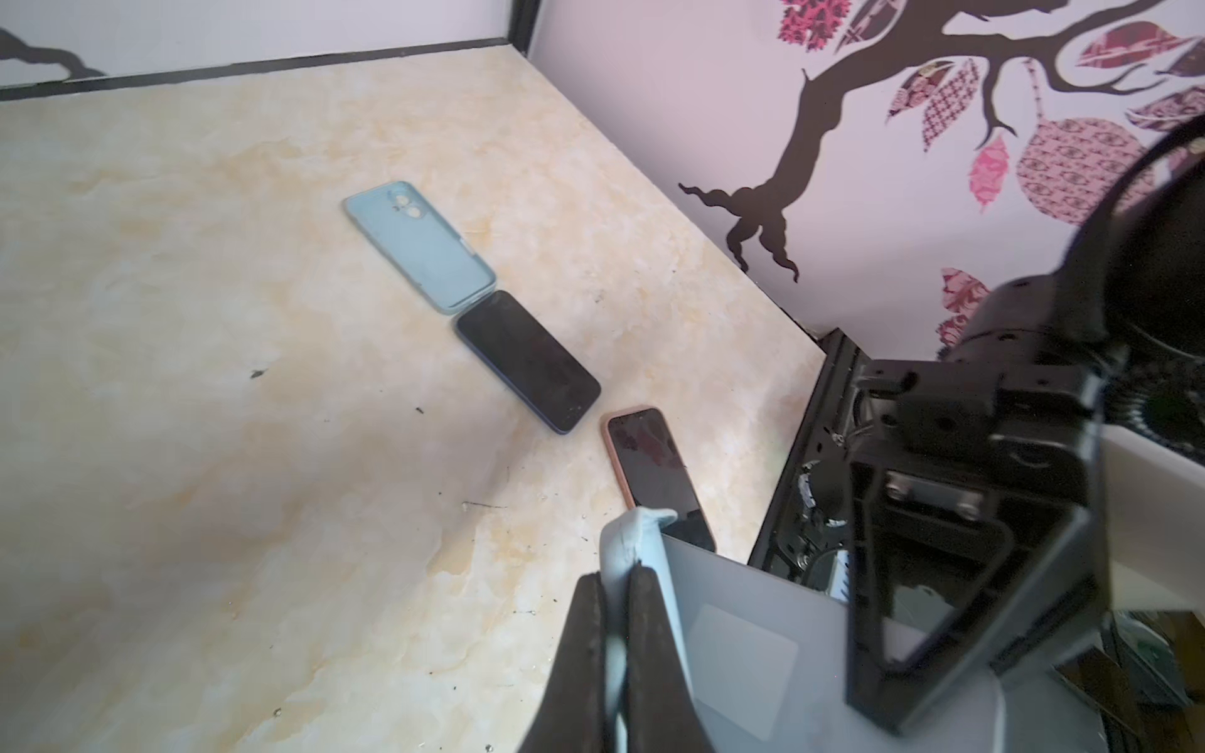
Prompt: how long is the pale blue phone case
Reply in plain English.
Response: In the real world, the longest dimension of the pale blue phone case is about 16 centimetres.

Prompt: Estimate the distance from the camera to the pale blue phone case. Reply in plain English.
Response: The camera depth at the pale blue phone case is 43 centimetres.

